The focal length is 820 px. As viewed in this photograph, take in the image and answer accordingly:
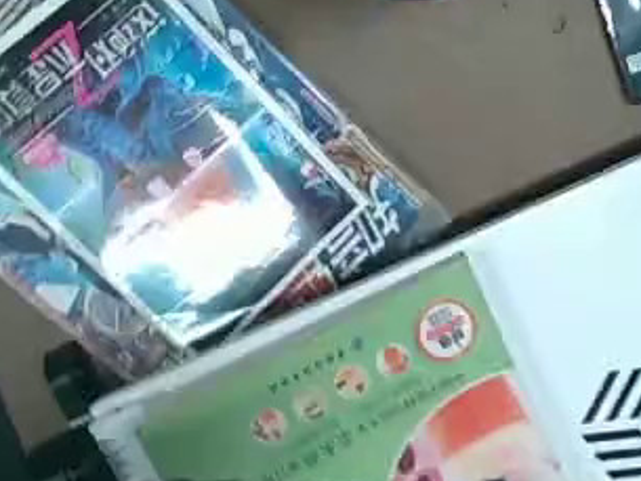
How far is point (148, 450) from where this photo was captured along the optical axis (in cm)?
36.6

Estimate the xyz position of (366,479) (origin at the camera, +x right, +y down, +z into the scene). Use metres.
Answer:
(0.022, 0.114, 0.382)

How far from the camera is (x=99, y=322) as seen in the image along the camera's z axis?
51.3 centimetres

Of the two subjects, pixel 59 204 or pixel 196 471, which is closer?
pixel 196 471

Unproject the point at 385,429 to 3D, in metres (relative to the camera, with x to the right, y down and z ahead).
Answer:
(0.031, 0.090, 0.381)

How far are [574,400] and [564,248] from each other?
0.08m

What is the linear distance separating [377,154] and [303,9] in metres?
0.10

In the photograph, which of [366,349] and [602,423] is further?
[602,423]

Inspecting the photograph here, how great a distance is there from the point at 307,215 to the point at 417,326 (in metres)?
0.14

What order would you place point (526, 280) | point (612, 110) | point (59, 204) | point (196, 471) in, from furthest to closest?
point (612, 110)
point (59, 204)
point (526, 280)
point (196, 471)

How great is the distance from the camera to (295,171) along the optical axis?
49.1 cm

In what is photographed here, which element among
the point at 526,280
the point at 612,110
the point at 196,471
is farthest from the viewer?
the point at 612,110

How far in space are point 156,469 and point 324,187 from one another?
7.87 inches

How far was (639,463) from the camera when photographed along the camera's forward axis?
16.24 inches

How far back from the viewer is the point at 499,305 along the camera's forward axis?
0.40m

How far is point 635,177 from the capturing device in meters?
0.39

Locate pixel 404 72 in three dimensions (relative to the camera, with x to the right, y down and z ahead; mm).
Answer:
(52, -102, 496)

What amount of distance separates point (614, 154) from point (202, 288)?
268 mm

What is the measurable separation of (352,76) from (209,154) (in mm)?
98

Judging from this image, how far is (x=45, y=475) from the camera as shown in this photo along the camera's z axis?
1.271 feet

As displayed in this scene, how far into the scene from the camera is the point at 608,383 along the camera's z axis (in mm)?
405

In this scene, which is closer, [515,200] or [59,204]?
[59,204]

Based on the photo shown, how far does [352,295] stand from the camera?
1.299 ft
